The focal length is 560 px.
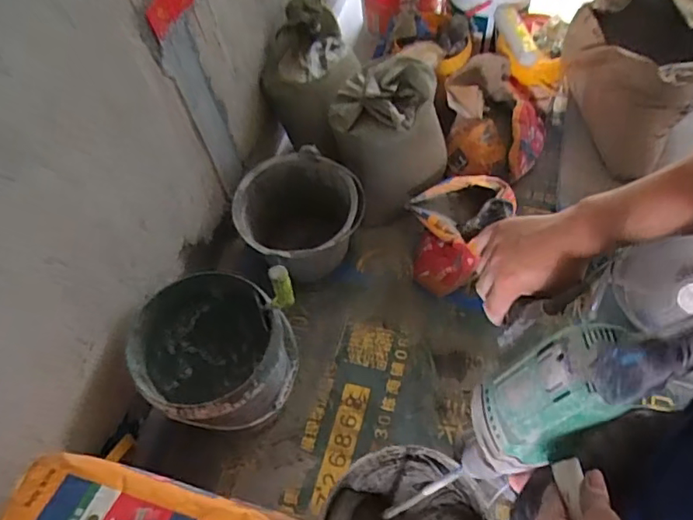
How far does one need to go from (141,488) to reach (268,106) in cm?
106.3

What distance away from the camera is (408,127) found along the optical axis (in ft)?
4.576

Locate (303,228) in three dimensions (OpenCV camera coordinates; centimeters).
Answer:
(-11.3, -8.4, 154.6)

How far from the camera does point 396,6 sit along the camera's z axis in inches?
72.20

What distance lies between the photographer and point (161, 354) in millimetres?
1211

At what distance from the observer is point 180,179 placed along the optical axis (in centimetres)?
131.9

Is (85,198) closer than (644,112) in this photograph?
Yes

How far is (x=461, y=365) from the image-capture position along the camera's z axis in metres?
1.442

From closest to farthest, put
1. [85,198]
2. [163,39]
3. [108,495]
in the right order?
[108,495] → [85,198] → [163,39]

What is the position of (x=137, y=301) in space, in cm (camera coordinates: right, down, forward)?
(-44.0, 9.0, 124.6)

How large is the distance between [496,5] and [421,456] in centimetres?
139.8

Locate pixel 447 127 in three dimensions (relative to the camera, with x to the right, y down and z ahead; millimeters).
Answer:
(300, -394, 1642)

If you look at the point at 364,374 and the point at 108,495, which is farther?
the point at 364,374

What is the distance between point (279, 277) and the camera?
1.098 metres

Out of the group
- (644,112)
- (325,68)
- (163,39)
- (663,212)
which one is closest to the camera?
(663,212)

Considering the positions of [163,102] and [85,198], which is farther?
[163,102]

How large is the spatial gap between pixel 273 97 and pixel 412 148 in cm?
43.2

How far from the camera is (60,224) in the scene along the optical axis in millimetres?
987

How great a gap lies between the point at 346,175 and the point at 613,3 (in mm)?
910

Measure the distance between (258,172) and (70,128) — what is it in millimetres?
586

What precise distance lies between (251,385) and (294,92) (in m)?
0.866

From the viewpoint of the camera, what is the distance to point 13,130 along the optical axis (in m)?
0.854

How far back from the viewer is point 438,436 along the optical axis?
136.8 cm
